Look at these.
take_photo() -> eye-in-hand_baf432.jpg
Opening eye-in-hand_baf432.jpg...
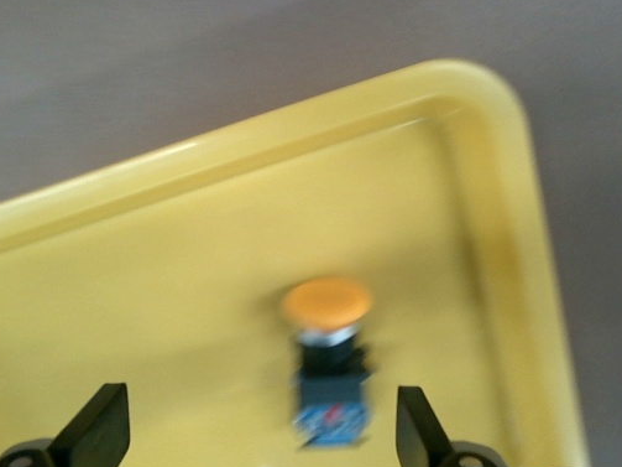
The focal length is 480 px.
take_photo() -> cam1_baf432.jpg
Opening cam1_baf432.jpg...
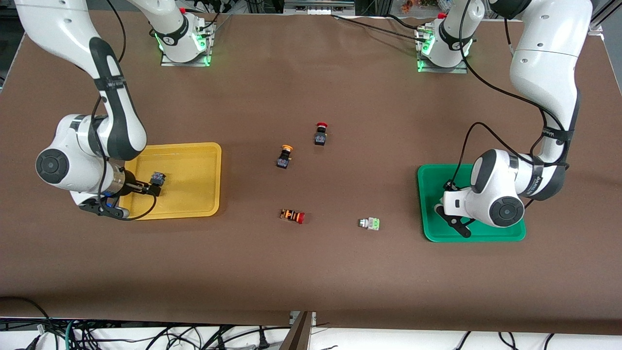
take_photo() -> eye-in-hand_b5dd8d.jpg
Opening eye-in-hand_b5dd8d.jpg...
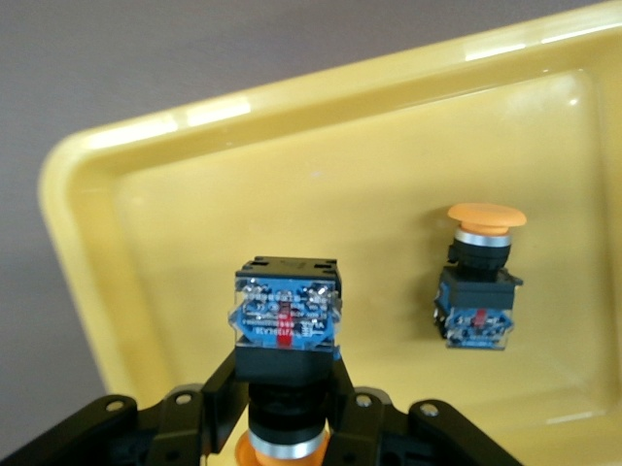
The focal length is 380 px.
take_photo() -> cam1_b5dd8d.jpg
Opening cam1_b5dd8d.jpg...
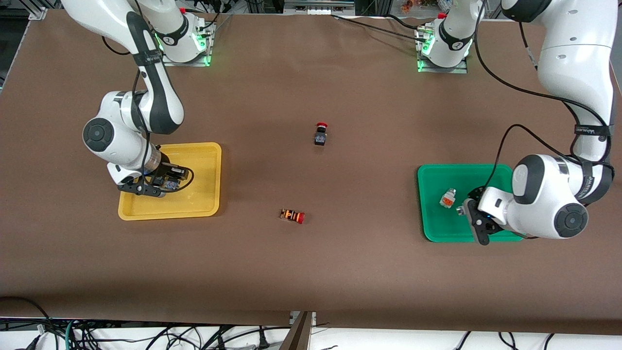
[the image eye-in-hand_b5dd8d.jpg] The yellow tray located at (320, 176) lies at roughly 22 cm from the camera.
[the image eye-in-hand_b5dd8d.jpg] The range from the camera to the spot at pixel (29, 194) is 23 cm.
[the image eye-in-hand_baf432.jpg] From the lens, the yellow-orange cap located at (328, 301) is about 22 cm away.
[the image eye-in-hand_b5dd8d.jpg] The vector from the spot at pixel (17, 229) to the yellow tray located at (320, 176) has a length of 19 cm.
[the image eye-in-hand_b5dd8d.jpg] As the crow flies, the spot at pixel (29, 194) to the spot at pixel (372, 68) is 22 cm.
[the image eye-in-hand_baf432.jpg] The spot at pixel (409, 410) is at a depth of 13 cm.
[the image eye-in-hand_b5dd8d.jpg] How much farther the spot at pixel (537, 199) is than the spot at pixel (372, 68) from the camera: 4 cm.
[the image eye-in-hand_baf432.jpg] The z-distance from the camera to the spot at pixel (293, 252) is 24 cm.
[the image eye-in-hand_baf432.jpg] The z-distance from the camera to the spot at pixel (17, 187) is 22 cm.
